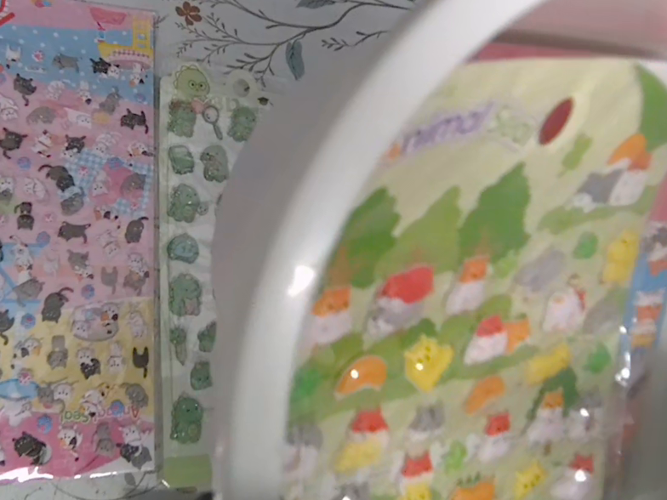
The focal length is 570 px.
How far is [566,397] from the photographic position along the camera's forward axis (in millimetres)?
136

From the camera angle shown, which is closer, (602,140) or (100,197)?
(602,140)

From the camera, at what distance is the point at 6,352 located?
230 mm

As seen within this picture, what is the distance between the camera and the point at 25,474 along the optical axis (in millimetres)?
225

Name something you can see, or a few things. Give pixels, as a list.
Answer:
- storage box (254, 255)

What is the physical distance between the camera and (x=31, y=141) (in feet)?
0.83

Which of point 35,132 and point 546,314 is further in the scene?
point 35,132

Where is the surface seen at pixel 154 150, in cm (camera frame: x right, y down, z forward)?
(-9.3, -4.8, 28.0)

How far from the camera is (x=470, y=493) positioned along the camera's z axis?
0.13 metres

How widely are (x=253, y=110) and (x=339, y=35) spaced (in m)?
0.09

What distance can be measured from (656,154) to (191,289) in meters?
0.20

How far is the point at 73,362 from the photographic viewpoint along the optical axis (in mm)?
243

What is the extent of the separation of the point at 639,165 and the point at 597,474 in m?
0.07

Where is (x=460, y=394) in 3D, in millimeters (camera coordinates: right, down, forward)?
(24, 26, 123)

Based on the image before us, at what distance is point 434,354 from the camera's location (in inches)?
4.61

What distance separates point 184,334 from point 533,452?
174mm

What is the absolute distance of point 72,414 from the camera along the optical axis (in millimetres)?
238
